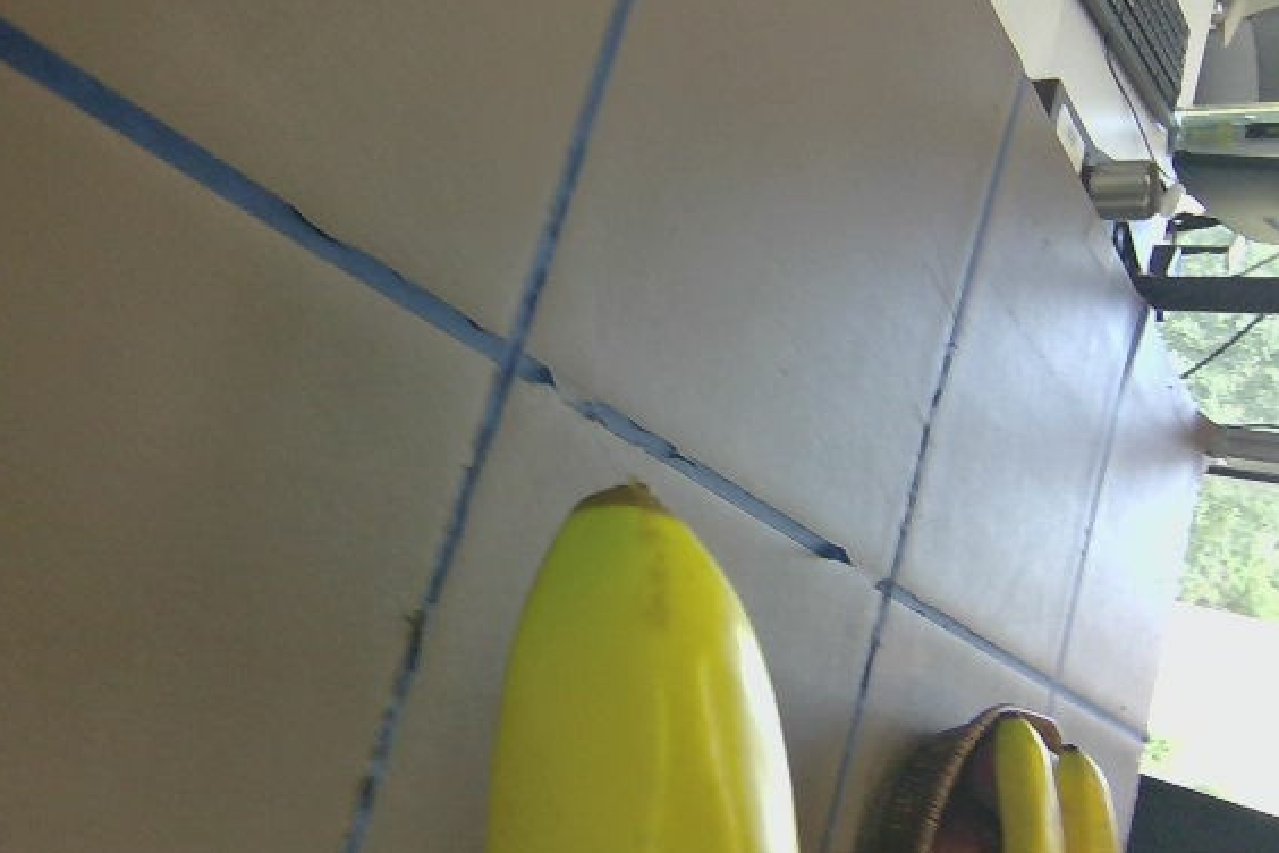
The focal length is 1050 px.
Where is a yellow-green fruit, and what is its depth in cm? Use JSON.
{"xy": [642, 824], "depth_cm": 12.6}
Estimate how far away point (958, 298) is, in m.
0.748
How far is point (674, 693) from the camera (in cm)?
13.5
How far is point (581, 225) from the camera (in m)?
0.453
